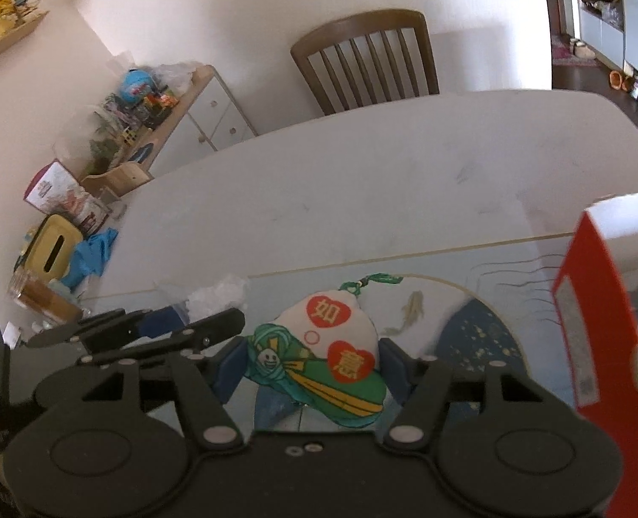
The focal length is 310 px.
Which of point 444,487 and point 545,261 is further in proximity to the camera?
point 545,261

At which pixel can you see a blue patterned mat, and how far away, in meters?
(482,332), 0.232 meters

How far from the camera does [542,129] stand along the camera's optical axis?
0.317 m

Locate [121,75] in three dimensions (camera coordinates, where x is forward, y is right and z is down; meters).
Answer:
(0.913, -0.776, -0.737)

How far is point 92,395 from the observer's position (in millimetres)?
62

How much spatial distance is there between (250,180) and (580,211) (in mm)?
450

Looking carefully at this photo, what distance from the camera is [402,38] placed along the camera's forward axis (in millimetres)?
815

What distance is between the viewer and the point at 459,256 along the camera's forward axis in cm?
27.9

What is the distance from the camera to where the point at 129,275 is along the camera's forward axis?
485 mm

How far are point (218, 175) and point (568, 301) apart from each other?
0.534 metres

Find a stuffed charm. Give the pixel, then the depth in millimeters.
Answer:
(325,349), 129 millimeters

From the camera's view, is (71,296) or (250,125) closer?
(71,296)

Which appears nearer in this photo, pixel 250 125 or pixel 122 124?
pixel 122 124

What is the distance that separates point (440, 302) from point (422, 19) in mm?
918

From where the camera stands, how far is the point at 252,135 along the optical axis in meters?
1.211

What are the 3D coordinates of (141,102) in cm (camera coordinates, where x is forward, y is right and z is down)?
(87.2, -60.7, -54.7)

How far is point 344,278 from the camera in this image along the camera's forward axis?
0.314m

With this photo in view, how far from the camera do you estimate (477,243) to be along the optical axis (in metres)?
0.278

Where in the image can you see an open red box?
[596,320]

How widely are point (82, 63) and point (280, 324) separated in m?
1.288
